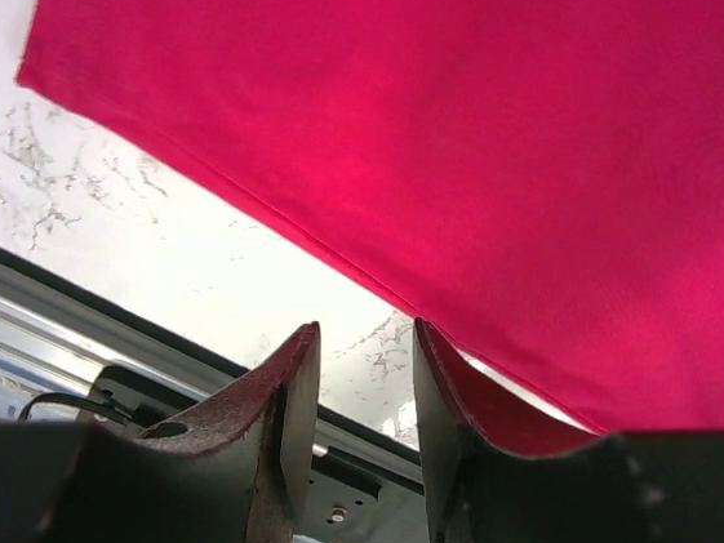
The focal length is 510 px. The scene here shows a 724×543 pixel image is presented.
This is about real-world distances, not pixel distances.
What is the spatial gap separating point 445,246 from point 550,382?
0.335 feet

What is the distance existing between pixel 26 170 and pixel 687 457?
26.0 centimetres

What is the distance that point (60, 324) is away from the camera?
286mm

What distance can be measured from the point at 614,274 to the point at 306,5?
16.2 centimetres

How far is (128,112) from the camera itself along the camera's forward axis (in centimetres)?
19.6

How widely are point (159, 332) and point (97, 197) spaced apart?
85 millimetres

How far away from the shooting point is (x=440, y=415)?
92 mm

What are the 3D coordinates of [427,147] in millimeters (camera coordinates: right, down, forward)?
(25, -47, 190)

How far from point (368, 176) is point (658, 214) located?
11.5 centimetres

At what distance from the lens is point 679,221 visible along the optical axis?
196 mm

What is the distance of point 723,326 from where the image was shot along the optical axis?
22.5 cm

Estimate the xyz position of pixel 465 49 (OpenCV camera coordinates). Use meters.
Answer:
(0.034, -0.074, 0.166)

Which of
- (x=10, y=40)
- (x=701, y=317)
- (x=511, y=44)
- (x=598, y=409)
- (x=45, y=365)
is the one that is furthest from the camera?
(x=45, y=365)

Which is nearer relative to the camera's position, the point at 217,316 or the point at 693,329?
the point at 693,329

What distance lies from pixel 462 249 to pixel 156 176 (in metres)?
0.13

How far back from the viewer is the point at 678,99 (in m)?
0.17

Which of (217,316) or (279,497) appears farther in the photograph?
(217,316)

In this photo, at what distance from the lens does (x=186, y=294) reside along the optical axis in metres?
0.26

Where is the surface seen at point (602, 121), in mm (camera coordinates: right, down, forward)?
(85, -53, 176)

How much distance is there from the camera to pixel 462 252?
0.716 feet

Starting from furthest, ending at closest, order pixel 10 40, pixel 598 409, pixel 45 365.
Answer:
pixel 45 365
pixel 598 409
pixel 10 40

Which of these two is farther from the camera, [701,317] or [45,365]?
[45,365]

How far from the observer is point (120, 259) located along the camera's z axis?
0.25m
